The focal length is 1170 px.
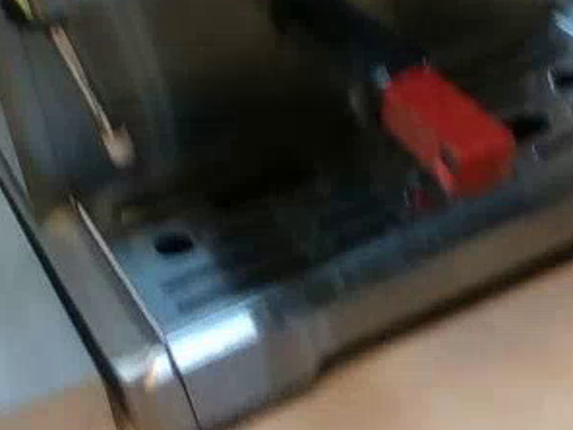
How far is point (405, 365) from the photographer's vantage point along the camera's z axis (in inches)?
21.40

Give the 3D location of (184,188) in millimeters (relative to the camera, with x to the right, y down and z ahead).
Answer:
(-49, -13, 569)

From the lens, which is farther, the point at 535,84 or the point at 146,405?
the point at 535,84

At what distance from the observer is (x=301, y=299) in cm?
51.0

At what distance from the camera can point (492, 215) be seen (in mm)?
540

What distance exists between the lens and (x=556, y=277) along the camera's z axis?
0.577 metres

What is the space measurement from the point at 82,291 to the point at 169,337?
5.5 centimetres

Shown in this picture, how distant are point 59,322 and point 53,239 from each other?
0.054 m

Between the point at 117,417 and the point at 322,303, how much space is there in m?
0.106

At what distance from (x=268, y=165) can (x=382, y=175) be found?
5.7 cm

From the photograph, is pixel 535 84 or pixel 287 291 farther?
pixel 535 84

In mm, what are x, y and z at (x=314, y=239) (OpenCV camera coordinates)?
(13, 11, 535)

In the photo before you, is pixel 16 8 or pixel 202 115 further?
pixel 202 115

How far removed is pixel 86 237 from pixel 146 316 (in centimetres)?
6.6

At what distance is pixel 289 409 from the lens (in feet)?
1.736

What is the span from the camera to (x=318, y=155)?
22.82 inches

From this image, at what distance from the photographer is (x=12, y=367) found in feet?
1.631

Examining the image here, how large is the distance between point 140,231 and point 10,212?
2.83 inches

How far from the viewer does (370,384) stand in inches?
21.11

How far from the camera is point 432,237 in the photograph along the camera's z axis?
0.532m

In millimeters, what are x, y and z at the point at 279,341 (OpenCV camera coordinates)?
(-3, 55, 508)
